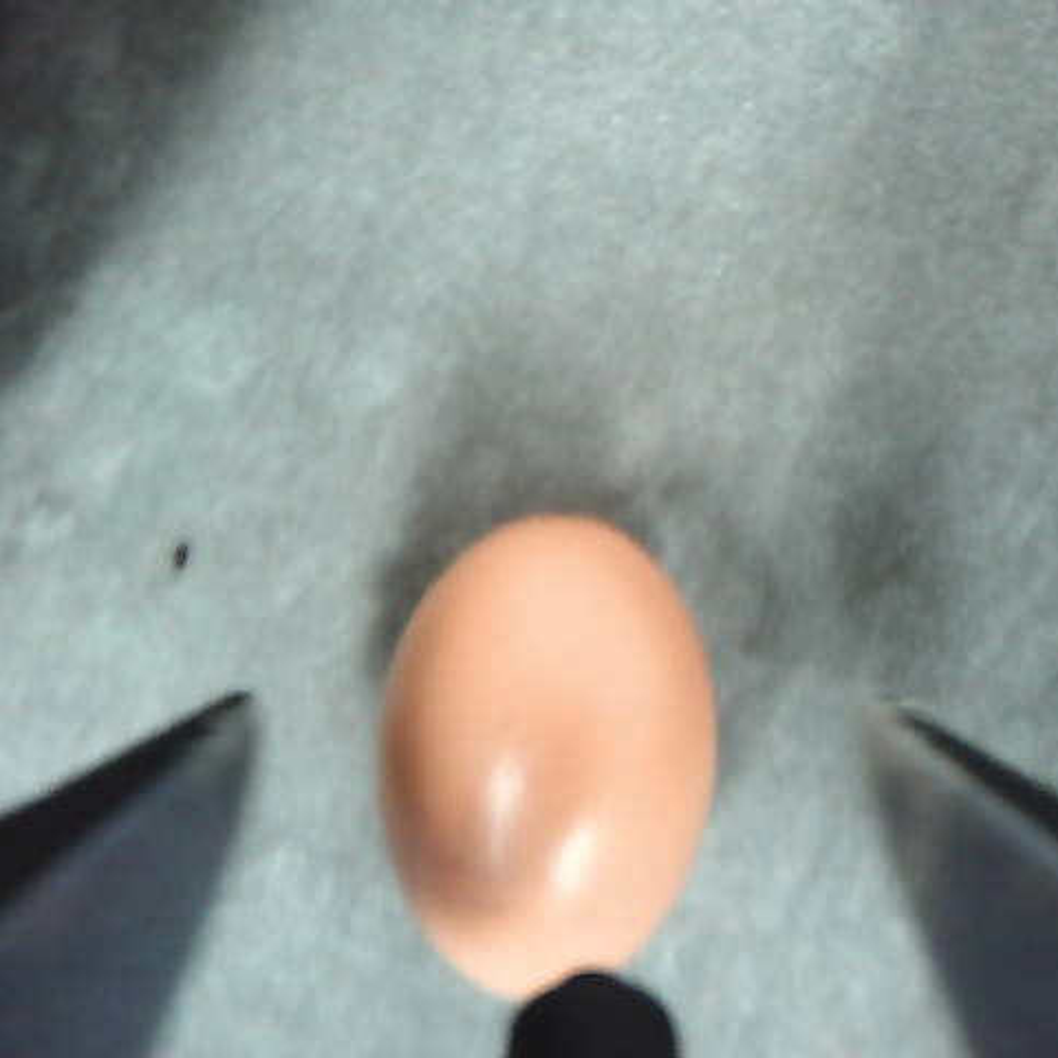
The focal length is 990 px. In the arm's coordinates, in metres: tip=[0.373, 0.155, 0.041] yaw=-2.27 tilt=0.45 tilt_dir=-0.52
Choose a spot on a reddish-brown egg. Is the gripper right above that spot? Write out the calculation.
Reddish-brown egg: pixel (545, 752)
Spot straight below the gripper: (587, 764)
Gap right in the image ≈ -0.005 m
Gap up in the image ≈ 0.003 m
Image right, in the arm's axes = (cos(yaw), sin(yaw)) = (cos(-2.27), sin(-2.27)) = (-0.644, -0.765)
Image up, in the arm's axes = (-sin(yaw), cos(yaw)) = (0.765, -0.644)
Move = gap right × image right + gap up × image up = -0.005 × (-0.644, -0.765) + 0.003 × (0.765, -0.644) = (0.006, 0.002) m
New position = tip + move = (0.373, 0.155) + (0.006, 0.002) = (0.379, 0.157) m
Distance to move = √(0.006² + 0.002²) = 0.006 m
Lined up (within 0.02 m)? 0.006 < 0.02, so yes
